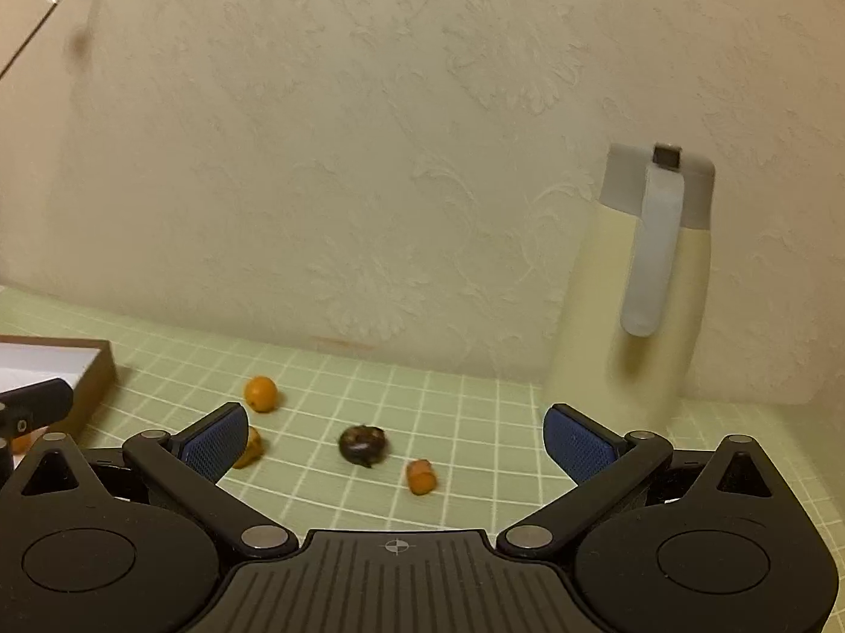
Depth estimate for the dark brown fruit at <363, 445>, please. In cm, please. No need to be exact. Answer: 35 centimetres.
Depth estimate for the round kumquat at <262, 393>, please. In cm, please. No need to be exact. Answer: 40 centimetres.
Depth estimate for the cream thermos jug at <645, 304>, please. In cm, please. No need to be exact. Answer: 26 centimetres.
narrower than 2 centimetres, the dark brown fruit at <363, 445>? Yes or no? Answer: No.
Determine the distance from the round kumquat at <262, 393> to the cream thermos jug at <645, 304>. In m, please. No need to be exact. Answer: 0.33 metres.
